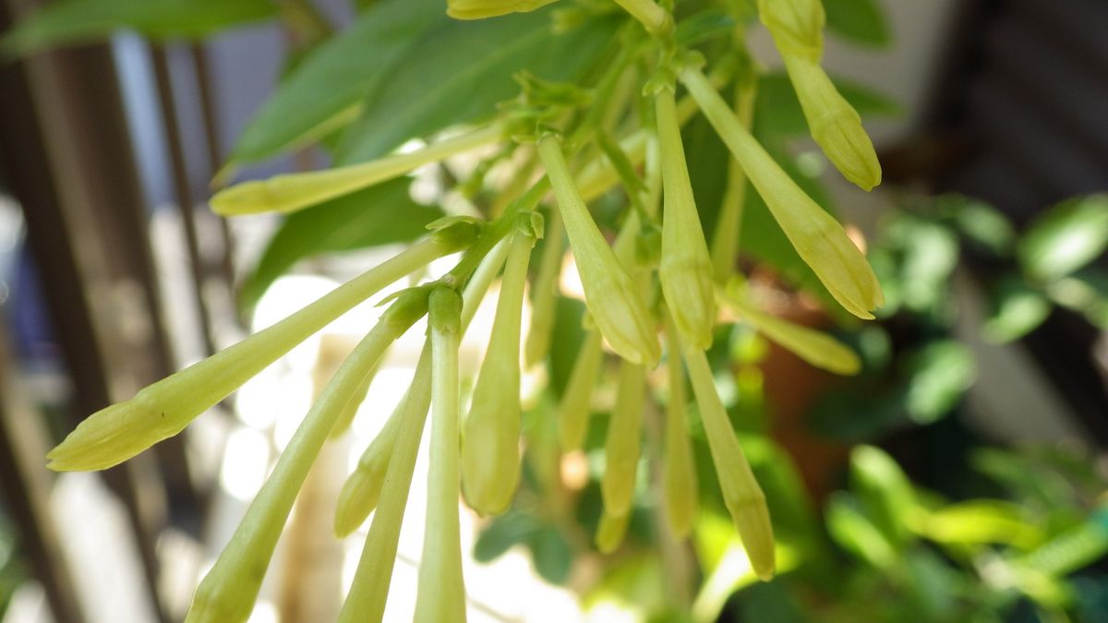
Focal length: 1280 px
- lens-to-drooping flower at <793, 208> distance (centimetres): 6.4
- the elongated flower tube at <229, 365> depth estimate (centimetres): 6.3
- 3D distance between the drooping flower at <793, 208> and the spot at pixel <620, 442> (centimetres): 2.0
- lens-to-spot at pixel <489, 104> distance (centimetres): 8.6
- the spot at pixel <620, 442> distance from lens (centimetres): 7.7
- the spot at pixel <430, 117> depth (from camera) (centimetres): 8.6
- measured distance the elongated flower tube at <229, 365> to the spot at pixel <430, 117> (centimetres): 2.8
